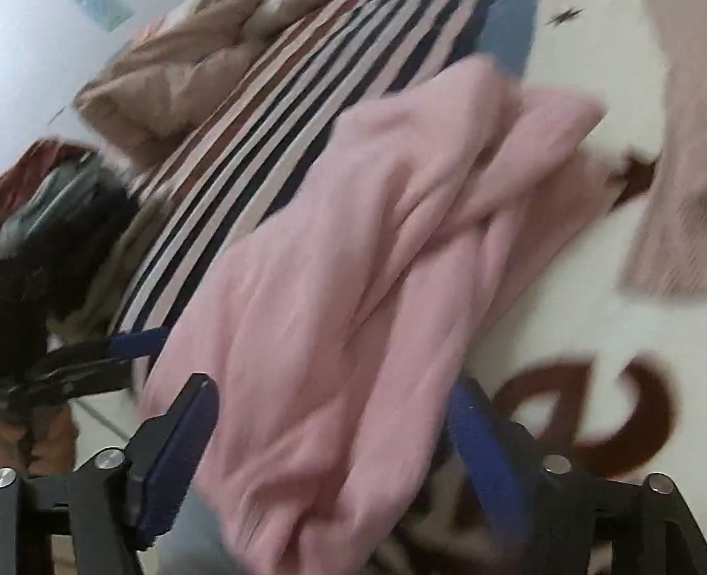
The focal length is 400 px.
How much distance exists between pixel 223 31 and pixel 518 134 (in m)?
1.013

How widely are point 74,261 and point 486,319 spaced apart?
485mm

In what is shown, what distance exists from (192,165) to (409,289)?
60.9cm

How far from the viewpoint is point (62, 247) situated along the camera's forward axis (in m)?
0.409

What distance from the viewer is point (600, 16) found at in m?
0.248

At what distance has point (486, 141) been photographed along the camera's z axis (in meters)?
0.170

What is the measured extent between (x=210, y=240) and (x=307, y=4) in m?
0.902

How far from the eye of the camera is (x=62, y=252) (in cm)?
40.8

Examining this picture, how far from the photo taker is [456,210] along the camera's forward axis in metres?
0.165

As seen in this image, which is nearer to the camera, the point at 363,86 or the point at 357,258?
the point at 357,258

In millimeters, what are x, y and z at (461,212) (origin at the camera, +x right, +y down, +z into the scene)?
(47, -32, 165)

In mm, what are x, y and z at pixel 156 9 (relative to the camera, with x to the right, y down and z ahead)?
(-1440, -2082, 2161)

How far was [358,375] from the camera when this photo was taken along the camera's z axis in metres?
0.155

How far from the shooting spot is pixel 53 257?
0.398 metres

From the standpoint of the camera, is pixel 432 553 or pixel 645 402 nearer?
pixel 645 402

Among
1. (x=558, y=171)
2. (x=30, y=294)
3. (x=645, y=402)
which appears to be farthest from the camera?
(x=30, y=294)

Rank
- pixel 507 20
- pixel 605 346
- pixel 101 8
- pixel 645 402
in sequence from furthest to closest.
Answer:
pixel 101 8, pixel 507 20, pixel 605 346, pixel 645 402

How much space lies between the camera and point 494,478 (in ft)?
0.255

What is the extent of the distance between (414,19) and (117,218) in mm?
525

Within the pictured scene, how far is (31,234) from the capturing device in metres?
0.384

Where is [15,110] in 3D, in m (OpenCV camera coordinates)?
(-2.037, -1.076, 1.570)

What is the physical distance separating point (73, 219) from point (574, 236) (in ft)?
1.825

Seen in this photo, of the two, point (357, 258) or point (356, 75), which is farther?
point (356, 75)
